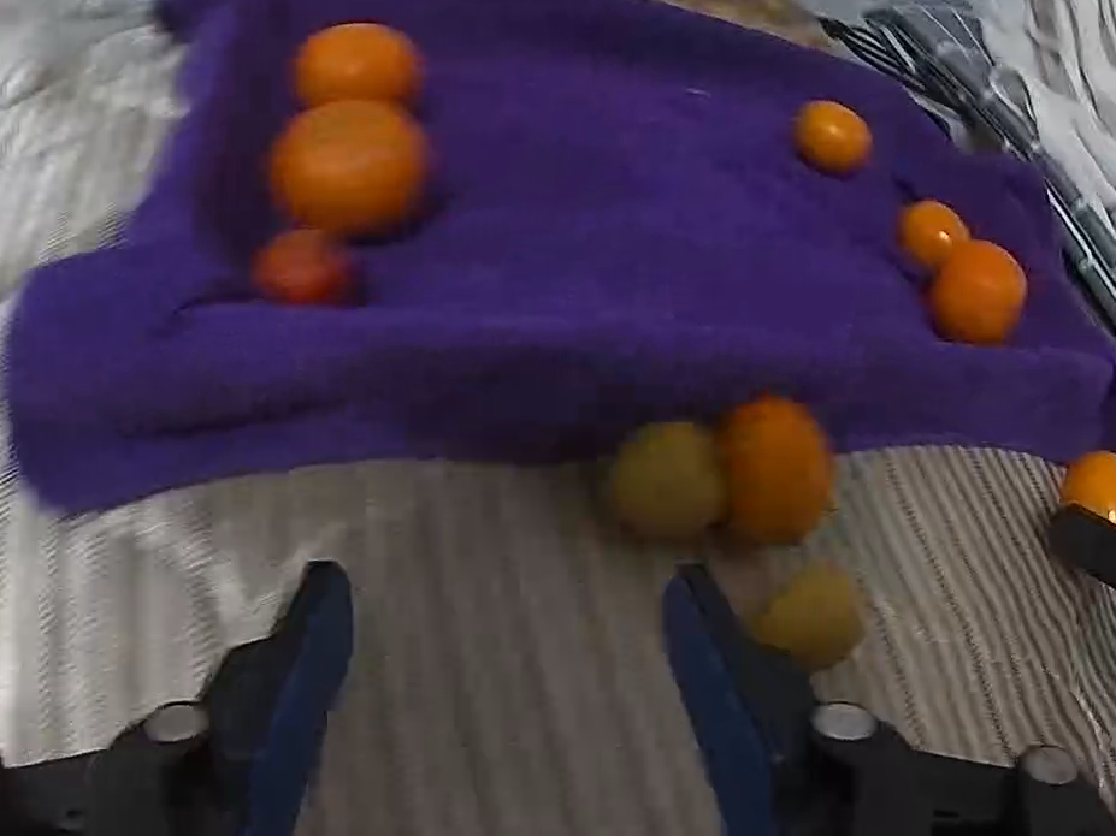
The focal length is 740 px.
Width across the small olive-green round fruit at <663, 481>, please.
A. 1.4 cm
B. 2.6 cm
B. 2.6 cm
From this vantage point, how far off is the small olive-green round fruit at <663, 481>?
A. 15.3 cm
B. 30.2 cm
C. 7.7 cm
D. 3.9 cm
A. 15.3 cm
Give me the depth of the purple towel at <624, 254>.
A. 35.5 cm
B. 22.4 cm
B. 22.4 cm
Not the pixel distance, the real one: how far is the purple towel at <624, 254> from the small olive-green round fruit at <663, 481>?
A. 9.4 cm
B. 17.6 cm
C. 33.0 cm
A. 9.4 cm
